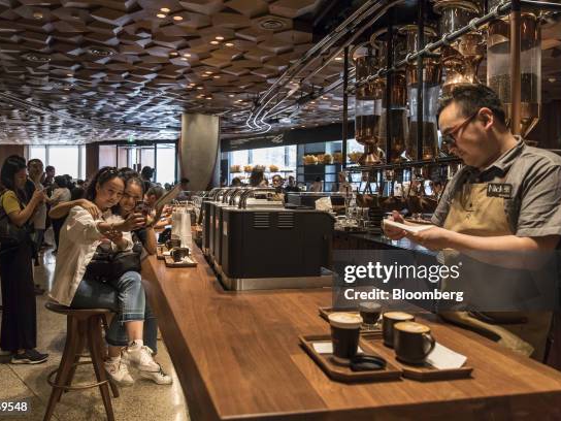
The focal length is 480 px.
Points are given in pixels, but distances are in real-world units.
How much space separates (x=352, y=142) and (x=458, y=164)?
13511 millimetres

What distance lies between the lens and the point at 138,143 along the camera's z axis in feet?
69.2

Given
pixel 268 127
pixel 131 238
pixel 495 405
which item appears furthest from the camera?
pixel 268 127

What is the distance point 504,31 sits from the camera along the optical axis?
1833 millimetres

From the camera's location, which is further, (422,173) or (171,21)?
(171,21)

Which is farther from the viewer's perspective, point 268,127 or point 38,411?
point 268,127

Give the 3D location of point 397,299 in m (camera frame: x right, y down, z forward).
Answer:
(0.36, 0.27, 1.49)

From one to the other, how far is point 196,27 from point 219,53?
1166 millimetres

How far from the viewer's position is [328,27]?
5455mm

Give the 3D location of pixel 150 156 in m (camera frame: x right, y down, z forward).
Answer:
(-6.03, -2.50, 22.22)

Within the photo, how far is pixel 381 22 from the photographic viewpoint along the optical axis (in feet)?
13.6

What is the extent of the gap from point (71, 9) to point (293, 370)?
5.19m

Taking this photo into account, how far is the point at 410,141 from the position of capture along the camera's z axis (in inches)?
96.9

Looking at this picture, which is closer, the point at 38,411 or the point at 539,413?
the point at 539,413

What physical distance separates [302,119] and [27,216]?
1052cm

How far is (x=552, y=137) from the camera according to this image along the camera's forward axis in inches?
374

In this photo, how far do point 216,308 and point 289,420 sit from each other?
79 cm

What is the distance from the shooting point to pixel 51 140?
21.0 m

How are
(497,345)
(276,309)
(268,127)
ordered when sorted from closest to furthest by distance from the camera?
(497,345), (276,309), (268,127)

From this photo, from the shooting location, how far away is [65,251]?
260 cm

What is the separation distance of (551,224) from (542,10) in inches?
36.3

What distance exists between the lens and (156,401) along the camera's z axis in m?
2.87

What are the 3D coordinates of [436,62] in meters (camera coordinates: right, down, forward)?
(0.77, -0.73, 2.39)
